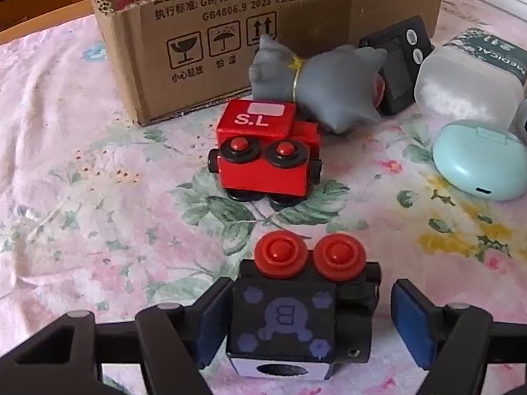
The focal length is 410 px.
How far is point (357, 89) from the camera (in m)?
0.21
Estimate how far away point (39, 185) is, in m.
0.19
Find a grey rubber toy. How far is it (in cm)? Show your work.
Pixel: (333, 85)
Edges: (250, 78), (374, 92)
Apparent span = sqrt((374 - 250)^2 + (92 - 78)^2) = 125 px
True span ≈ 6.7 cm
Distance = focal length * true span / apparent span = 410 * 6.7 / 125 = 22.0 cm
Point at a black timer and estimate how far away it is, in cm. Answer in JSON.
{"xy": [407, 45], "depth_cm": 25.7}
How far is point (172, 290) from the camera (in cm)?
16.3
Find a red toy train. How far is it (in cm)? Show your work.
Pixel: (268, 153)
Edges: (217, 142), (321, 163)
Apparent span = sqrt((321 - 217)^2 + (163 - 142)^2) = 106 px
True span ≈ 4.9 cm
Distance = focal length * true span / apparent span = 410 * 4.9 / 106 = 19.0 cm
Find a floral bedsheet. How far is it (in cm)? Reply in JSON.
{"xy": [55, 208], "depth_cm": 18.5}
